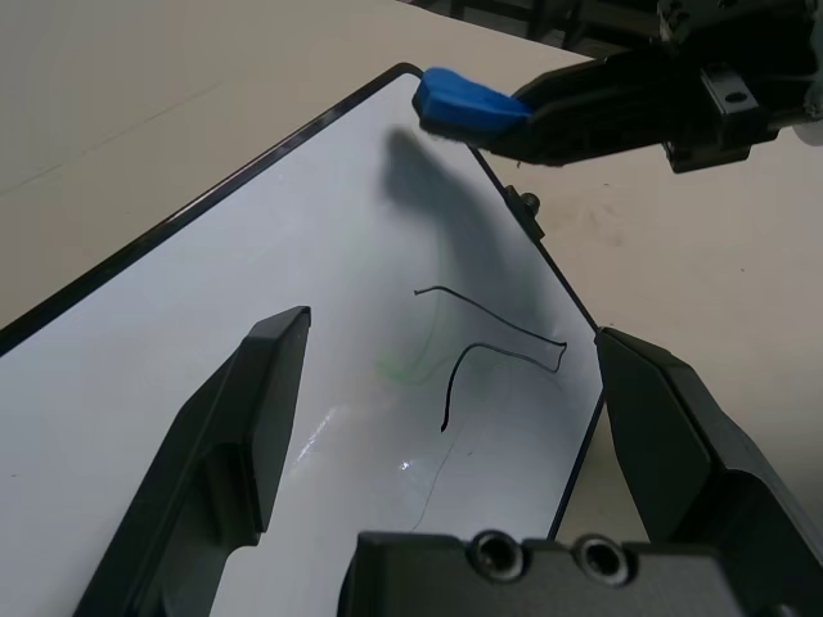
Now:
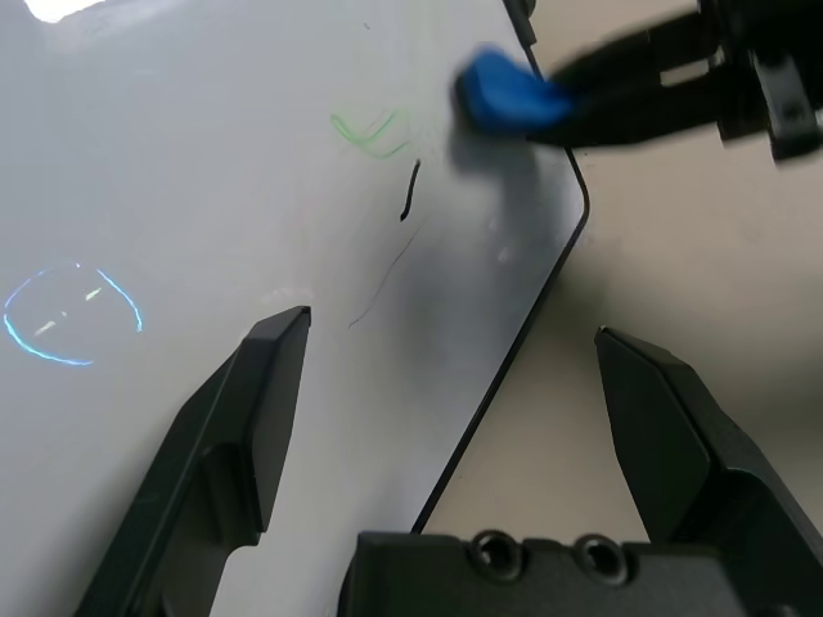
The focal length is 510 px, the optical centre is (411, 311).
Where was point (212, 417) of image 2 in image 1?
on the gripper
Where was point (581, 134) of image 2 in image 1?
moved
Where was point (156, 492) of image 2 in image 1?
on the gripper
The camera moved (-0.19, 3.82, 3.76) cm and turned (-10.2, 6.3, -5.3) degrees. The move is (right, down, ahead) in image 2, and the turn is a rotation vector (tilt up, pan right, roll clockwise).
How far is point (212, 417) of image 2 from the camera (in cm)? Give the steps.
Same point in image 1: it moves with the camera, so can't triangulate
Estimated depth ≈ 8.1 cm
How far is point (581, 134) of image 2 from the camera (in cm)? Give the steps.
Same point in image 1: it moved, so can't triangulate
Estimated depth ≈ 20.5 cm
